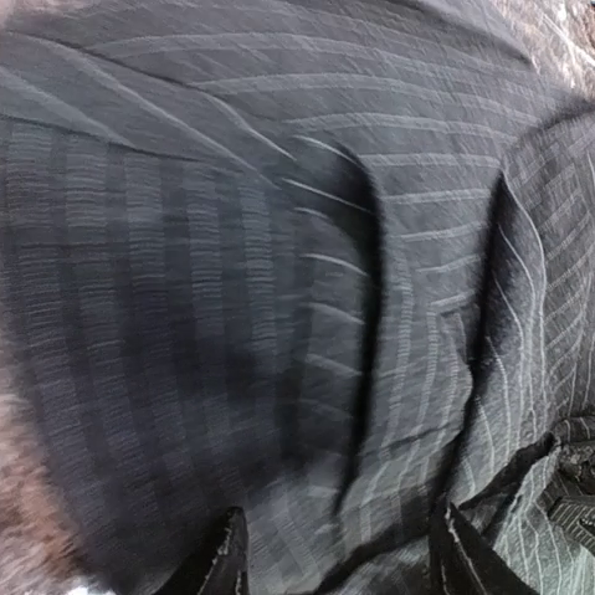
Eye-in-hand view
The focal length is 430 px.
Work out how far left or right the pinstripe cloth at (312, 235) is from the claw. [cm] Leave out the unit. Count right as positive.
-0.8
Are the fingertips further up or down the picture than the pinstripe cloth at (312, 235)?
down
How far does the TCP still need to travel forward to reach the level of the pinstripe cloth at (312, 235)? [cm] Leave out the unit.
5.4
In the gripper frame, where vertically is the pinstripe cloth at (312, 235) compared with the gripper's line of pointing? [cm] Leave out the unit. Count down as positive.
-5.5
